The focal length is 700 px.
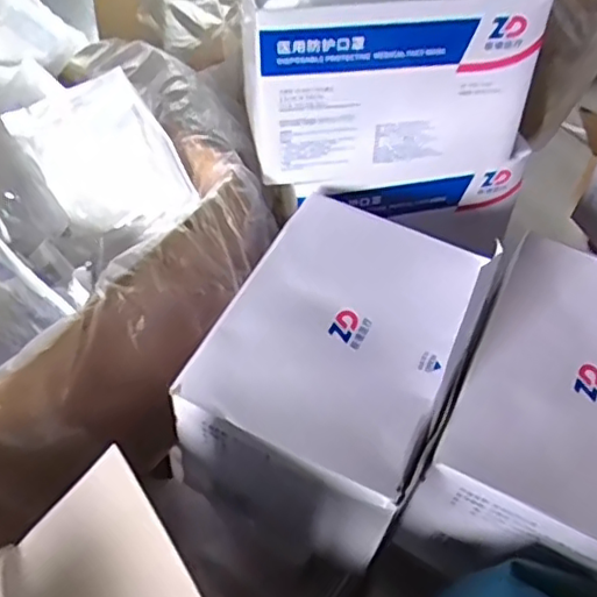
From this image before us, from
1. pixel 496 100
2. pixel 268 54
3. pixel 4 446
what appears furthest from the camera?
pixel 496 100

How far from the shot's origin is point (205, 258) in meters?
0.643

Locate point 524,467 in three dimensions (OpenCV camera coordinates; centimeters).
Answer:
(17.5, 13.1, 54.4)

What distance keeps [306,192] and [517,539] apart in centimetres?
37.7

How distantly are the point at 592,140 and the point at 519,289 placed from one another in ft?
2.934

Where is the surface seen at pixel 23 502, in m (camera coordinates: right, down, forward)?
(-0.200, 0.149, 0.523)

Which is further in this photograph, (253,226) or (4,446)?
(253,226)

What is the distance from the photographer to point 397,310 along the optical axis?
629mm

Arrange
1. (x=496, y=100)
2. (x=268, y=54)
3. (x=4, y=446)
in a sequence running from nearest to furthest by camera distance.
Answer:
(x=4, y=446), (x=268, y=54), (x=496, y=100)

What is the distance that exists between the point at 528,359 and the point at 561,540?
0.147 metres

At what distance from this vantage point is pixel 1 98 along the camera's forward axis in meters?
0.706

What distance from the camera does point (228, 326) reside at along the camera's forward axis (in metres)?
0.599

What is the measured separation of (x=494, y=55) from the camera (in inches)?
24.33

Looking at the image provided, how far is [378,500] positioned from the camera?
0.517 metres

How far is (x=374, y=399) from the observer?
571 millimetres

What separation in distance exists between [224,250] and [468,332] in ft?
0.770

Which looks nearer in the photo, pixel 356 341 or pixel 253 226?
pixel 356 341

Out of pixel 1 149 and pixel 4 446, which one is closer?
pixel 4 446

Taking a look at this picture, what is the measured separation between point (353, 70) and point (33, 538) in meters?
0.450

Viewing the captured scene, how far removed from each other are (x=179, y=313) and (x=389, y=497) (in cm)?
23.3

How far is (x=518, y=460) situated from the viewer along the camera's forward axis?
547 millimetres

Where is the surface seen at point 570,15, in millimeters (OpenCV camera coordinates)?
(341, -354, 858)

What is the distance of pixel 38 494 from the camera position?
532 millimetres
